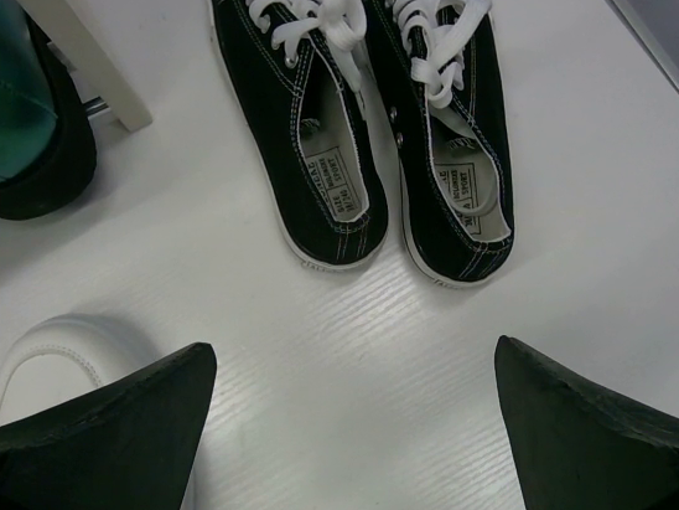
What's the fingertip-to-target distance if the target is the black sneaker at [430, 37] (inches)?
Distance is 7 inches.
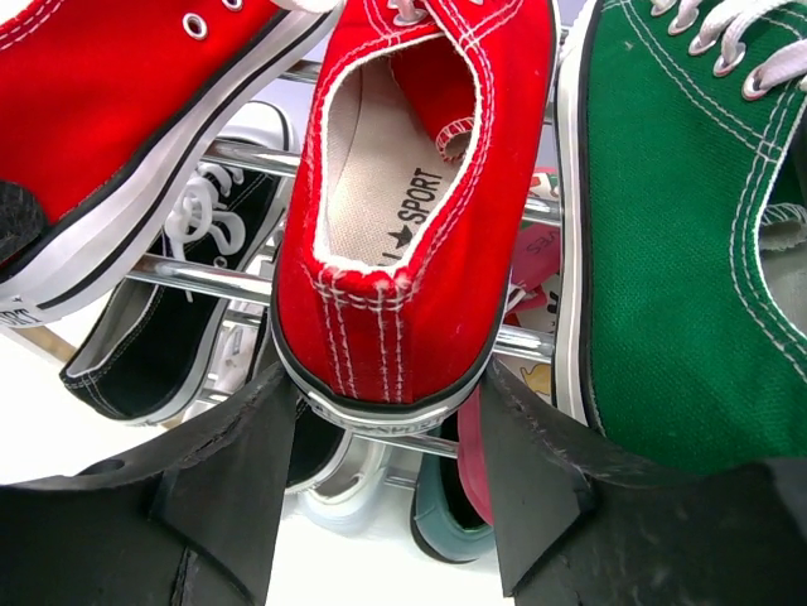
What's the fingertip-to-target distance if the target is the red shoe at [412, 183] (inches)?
Distance is 2 inches.
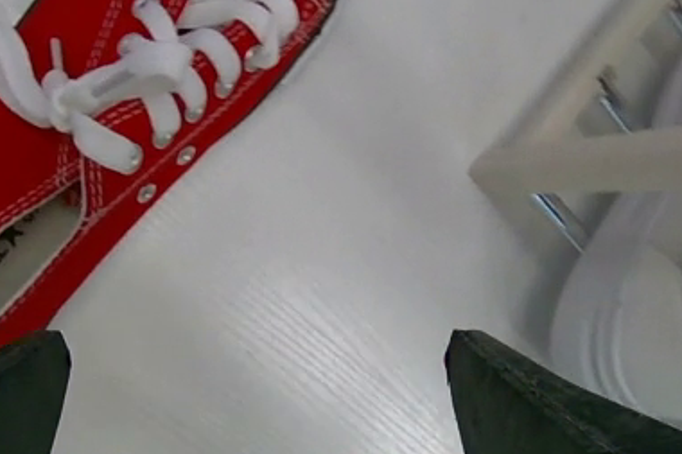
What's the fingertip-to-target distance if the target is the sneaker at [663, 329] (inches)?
Distance is 7 inches.
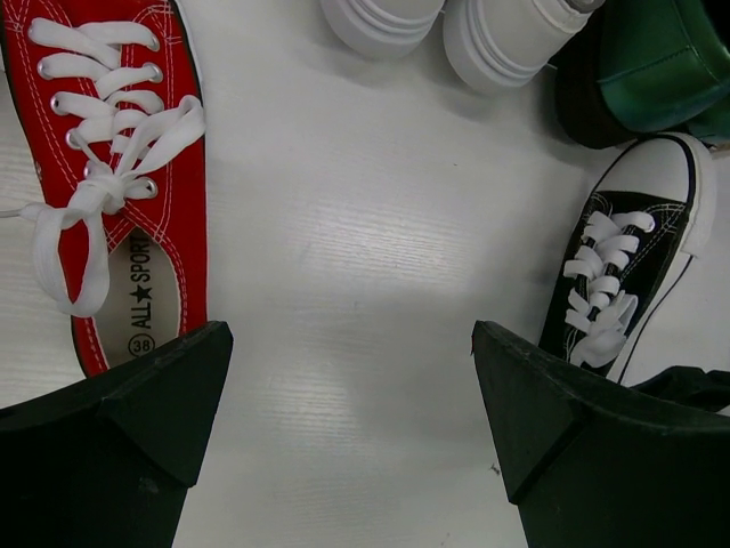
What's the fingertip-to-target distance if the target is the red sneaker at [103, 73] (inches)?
Distance is 6 inches.
